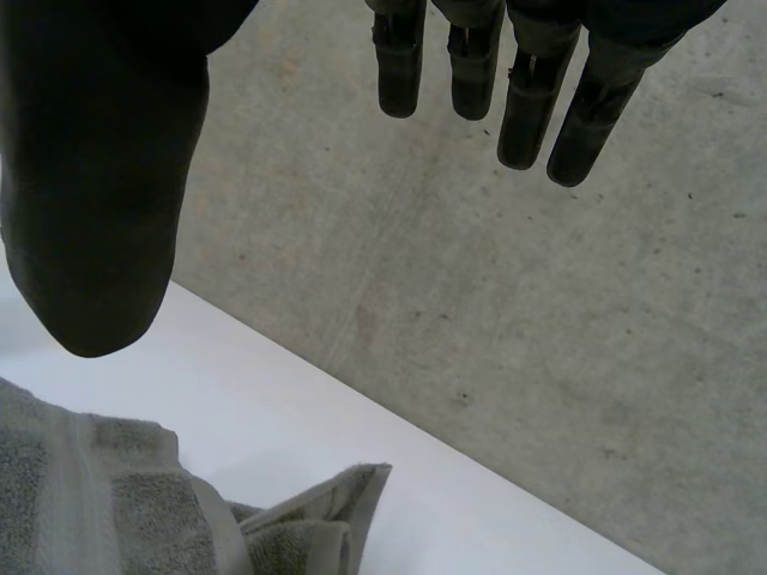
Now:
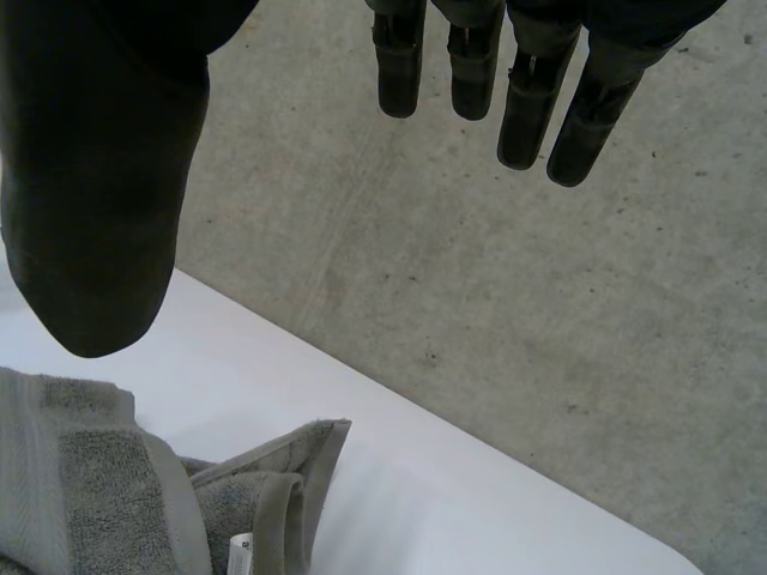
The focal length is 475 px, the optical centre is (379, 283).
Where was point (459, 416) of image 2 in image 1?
[491, 458]
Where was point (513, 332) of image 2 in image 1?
[547, 372]
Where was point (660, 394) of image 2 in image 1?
[703, 440]
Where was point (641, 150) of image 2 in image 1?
[677, 191]
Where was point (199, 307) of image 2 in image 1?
[231, 342]
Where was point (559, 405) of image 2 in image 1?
[595, 449]
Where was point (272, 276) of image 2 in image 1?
[303, 311]
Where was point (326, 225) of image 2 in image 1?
[358, 263]
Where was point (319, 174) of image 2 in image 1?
[352, 212]
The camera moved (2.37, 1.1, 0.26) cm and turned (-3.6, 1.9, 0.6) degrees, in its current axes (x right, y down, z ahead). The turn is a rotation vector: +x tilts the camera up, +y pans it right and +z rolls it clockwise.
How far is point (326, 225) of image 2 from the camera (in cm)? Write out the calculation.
Match in image 1: (358, 263)
Lens distortion: small
Corrected for the turn = (358, 263) rotated by (3.6, -1.9, -0.6) degrees = (342, 233)
Disparity in x = 342 - 326 = 16 px
Pixels from centre = 342 - 379 = -37 px
Depth = (focal length * move right - pixels from centre * move ahead) / disparity = (475 * 2.37 - (-37) * 0.26) / 16 = (1125.75 - (-9.62)) / 16 = 1135.37 / 16 = 71.0 cm
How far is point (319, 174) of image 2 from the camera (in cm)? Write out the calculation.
Match in image 1: (352, 212)
Lens distortion: small
Corrected for the turn = (352, 212) rotated by (3.6, -1.9, -0.6) degrees = (335, 181)
Disparity in x = 335 - 319 = 16 px
Pixels from centre = 335 - 379 = -44 px
Depth = (focal length * move right - pixels from centre * move ahead) / disparity = (475 * 2.37 - (-44) * 0.26) / 16 = (1125.75 - (-11.44)) / 16 = 1137.19 / 16 = 71.1 cm
